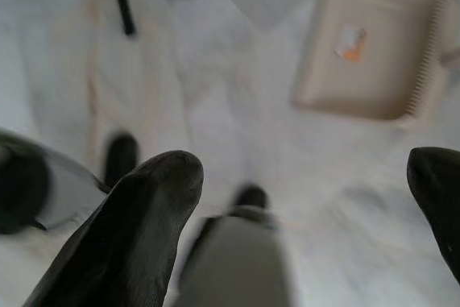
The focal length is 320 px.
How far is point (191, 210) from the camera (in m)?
0.10
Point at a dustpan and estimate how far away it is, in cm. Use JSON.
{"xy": [377, 50], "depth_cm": 61.1}
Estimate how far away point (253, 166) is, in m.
0.64
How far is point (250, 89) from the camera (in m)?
0.64
